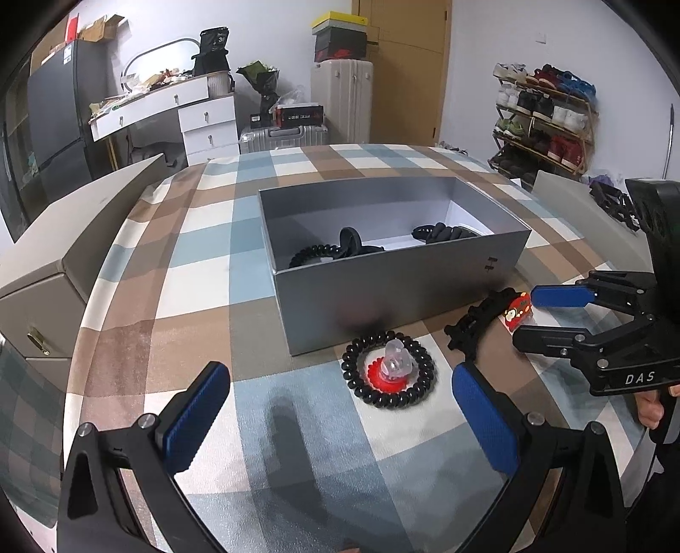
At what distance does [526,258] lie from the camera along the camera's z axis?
238mm

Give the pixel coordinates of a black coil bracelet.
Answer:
(389, 370)

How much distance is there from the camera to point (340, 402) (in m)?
0.133

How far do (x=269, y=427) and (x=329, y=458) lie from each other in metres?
0.035

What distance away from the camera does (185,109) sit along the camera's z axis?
1.020m

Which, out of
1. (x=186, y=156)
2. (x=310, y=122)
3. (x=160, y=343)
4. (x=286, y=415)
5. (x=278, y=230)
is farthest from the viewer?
(x=186, y=156)

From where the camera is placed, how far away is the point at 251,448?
0.361 ft

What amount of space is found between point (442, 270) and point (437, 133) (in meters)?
2.540

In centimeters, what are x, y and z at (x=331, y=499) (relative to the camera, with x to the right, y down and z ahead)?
(-0.4, 9.8, 9.4)

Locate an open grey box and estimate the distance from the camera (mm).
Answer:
(395, 294), 143 mm

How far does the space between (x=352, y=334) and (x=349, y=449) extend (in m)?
0.068

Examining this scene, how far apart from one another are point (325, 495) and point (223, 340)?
11.3 cm

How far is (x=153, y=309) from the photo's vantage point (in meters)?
0.171

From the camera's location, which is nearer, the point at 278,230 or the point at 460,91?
the point at 278,230

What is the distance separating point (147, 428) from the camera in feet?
0.182

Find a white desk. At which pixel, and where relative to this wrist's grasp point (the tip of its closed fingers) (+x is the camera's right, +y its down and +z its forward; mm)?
(170, 102), offset (-947, -1082, 806)

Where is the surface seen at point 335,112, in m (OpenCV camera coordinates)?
(-0.032, -1.059, 1.293)

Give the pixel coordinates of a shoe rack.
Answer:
[544,115]

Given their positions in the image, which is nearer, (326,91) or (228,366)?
(228,366)

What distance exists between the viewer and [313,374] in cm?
14.4

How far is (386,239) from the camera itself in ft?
0.779
